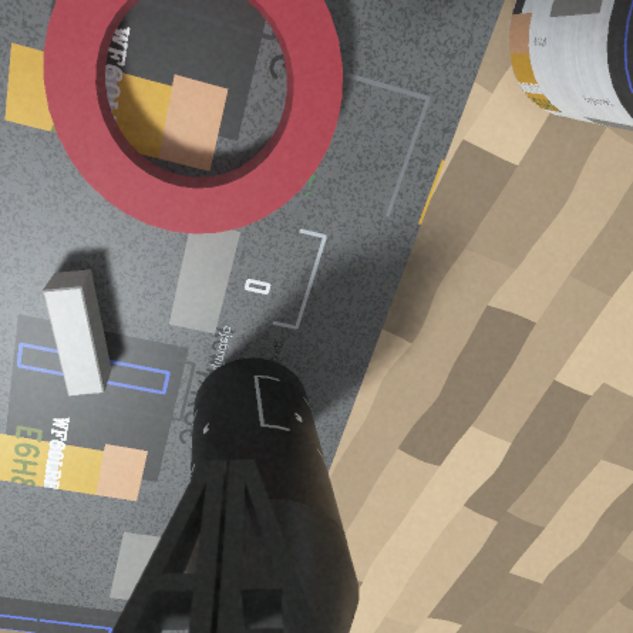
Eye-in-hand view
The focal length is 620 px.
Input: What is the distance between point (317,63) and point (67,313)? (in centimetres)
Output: 14.8 cm
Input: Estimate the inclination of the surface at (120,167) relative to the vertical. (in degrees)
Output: 90 degrees
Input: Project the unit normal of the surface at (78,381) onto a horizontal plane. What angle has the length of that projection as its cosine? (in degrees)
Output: 90 degrees
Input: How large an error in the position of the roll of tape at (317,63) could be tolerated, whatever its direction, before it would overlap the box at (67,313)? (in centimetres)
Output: 3.8 cm
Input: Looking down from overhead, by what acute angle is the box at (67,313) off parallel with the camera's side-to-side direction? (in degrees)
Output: 88 degrees
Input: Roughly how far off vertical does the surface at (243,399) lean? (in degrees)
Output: 0 degrees
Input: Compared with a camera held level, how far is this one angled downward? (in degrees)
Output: 65 degrees
